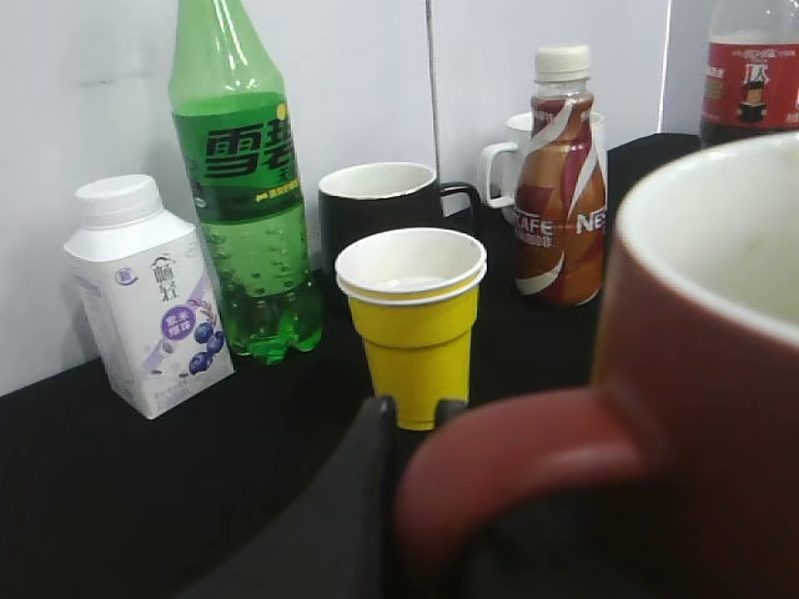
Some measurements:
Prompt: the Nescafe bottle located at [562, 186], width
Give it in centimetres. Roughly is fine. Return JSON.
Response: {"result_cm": 5}

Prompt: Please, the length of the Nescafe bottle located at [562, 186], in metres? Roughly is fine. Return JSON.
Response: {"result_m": 0.16}

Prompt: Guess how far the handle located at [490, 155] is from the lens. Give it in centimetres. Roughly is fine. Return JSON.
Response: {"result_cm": 50}

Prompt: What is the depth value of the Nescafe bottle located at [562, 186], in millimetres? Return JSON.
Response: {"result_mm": 368}

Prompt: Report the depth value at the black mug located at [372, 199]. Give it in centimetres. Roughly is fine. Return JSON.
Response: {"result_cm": 37}

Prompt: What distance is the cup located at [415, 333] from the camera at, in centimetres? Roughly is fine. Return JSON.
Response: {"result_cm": 27}

